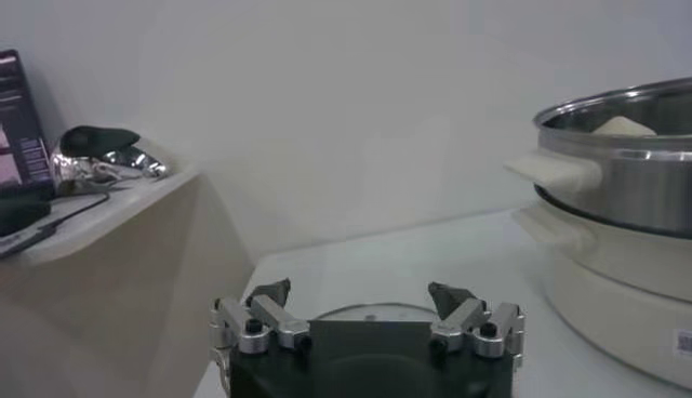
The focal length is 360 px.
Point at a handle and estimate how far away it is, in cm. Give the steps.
Position in the image: (558, 172)
Edges: (511, 161), (601, 182)
Size in the image = √((601 − 511)² + (182 − 161)²) = 92 px
Physical size ≈ 7.8 cm
Distance = focal length × physical size / size in the image = 360 × 7.8 / 92 = 30.5 cm
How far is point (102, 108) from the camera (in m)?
0.637
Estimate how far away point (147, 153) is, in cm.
60.1
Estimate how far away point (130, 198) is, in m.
0.507
